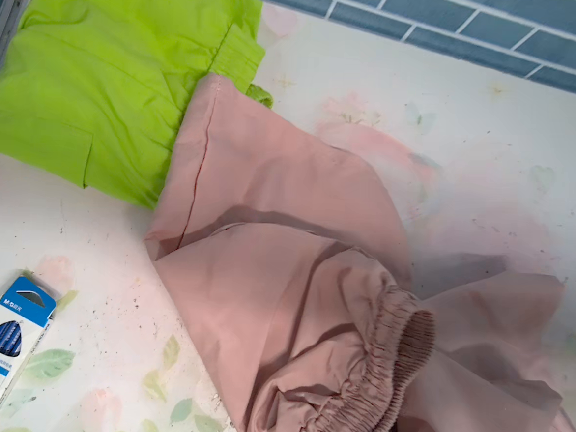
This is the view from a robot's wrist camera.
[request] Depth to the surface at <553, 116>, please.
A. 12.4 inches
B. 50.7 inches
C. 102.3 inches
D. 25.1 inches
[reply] D.
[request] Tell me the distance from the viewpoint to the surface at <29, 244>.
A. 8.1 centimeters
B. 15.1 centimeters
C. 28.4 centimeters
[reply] C.
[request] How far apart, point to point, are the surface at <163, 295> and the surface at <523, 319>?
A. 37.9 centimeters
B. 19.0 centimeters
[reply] A.
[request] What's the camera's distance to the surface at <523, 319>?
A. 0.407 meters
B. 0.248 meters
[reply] A.
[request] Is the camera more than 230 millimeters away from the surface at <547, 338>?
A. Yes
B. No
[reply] A.
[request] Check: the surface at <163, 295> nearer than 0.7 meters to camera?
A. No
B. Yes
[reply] B.
